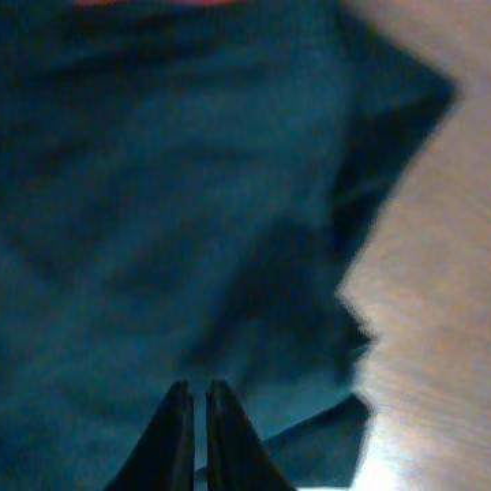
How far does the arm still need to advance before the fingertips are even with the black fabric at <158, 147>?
Approximately 103 mm.
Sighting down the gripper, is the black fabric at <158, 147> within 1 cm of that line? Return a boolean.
false
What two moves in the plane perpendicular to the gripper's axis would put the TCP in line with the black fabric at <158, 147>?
Left 17 mm and up 30 mm.
